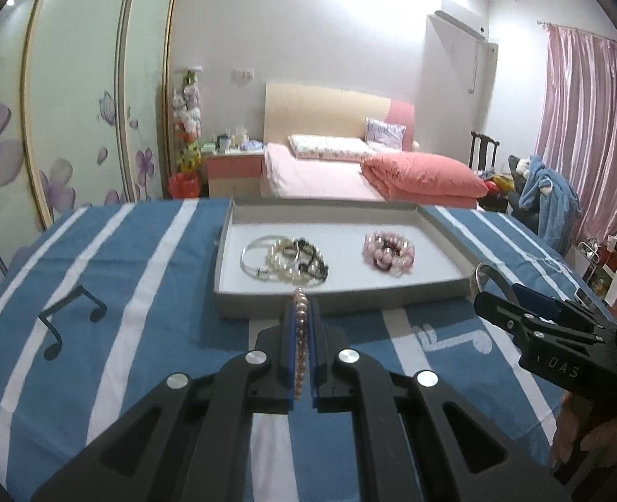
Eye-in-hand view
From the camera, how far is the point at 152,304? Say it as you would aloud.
Twenty-two centimetres

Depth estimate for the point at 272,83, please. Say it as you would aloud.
One hundred eighty-one centimetres

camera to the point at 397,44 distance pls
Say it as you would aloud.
One hundred seventy-eight centimetres

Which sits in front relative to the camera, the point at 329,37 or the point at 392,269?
The point at 392,269

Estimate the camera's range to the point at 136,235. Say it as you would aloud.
Thirty-two centimetres

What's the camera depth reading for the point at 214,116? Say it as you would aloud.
One hundred eighty-eight centimetres

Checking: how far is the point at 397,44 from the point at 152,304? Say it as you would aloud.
Two hundred eighty centimetres

